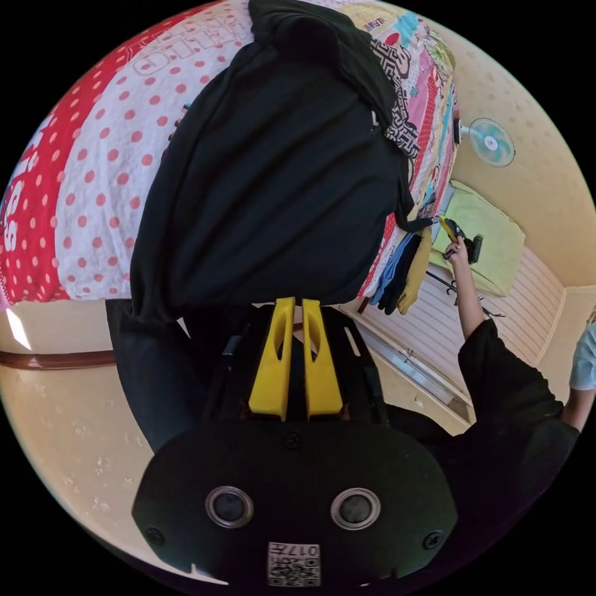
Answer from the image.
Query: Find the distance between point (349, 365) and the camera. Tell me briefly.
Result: Point (349, 365) lies at roughly 3.1 inches from the camera.
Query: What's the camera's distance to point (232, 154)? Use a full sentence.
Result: Relative to the camera, point (232, 154) sits at a depth of 4.1 inches.
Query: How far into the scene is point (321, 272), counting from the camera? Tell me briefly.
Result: The depth of point (321, 272) is 10.6 inches.
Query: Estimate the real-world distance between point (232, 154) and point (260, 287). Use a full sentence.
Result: In the real scene, point (232, 154) and point (260, 287) are separated by 5.8 inches, point to point.
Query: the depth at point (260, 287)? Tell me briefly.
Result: By my estimate, point (260, 287) is 8.4 inches from the camera.
